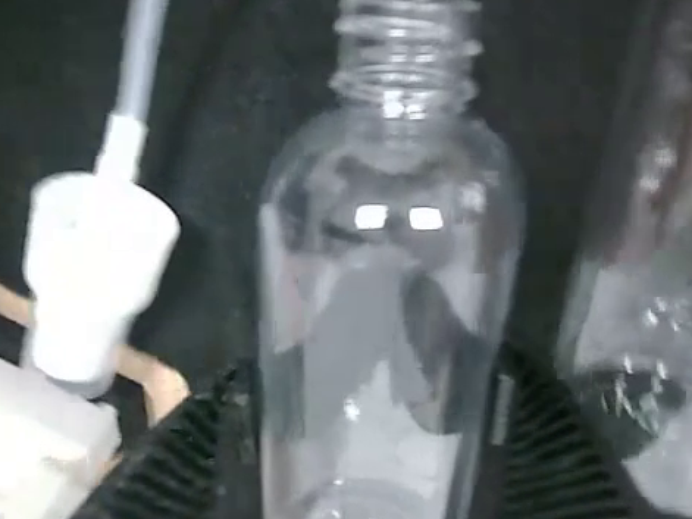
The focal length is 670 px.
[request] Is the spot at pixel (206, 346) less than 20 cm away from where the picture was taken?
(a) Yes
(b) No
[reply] a
